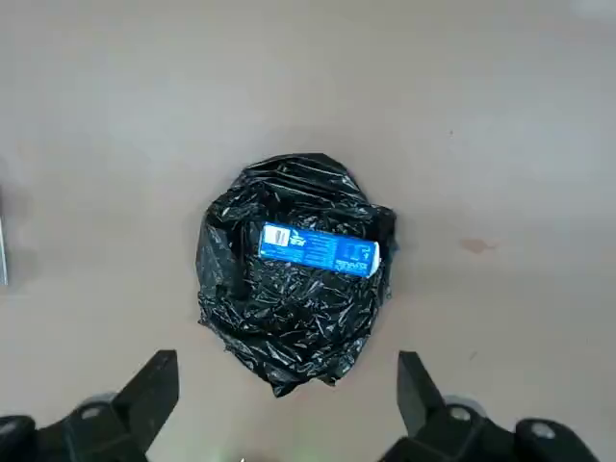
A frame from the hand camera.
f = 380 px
Project the fingertip-to-blue pack at (x=341, y=254) vector onto the approach axis: how long is it?
424 mm
Camera view: the blue pack at (x=341, y=254) left or right of the gripper?
Right
